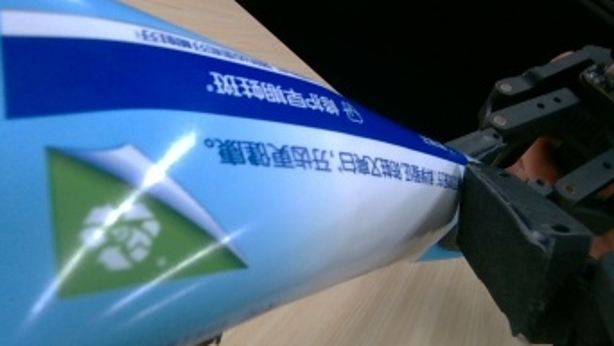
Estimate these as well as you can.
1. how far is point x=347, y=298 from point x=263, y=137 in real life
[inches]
7.6 in.
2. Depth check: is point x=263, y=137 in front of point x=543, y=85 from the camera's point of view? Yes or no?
Yes.
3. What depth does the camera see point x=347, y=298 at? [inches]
9.3 in.
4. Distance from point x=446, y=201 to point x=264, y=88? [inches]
2.2 in.
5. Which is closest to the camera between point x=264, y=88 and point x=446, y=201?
Point x=264, y=88.
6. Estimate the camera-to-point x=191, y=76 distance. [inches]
2.4 in.
